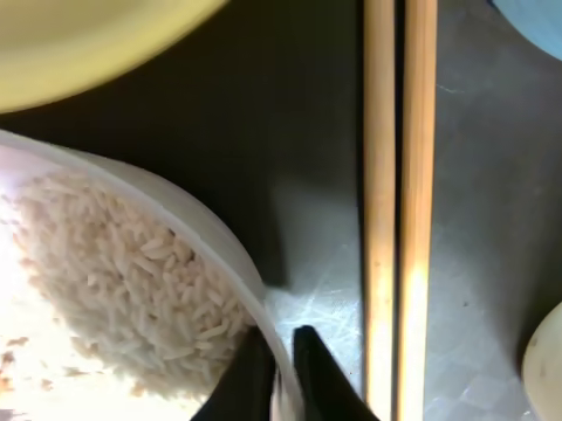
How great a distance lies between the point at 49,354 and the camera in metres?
0.103

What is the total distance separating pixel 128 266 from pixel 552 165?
0.373 ft

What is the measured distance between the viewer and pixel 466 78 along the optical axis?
0.094 m

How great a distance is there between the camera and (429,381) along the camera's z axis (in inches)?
4.72

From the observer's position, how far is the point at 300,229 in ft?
0.341

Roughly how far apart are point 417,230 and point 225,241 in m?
0.050

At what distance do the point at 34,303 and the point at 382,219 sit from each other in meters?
0.095

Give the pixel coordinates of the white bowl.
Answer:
[176,228]

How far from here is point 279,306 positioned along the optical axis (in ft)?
0.363

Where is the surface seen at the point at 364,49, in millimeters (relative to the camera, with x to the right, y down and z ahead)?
(20, -38, 90)

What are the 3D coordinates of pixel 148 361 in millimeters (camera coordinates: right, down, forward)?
(-35, 40, 100)

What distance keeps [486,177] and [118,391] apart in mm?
115

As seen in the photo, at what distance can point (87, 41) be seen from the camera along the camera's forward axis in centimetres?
8.5

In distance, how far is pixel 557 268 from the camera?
11.0cm

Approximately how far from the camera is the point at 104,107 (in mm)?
91
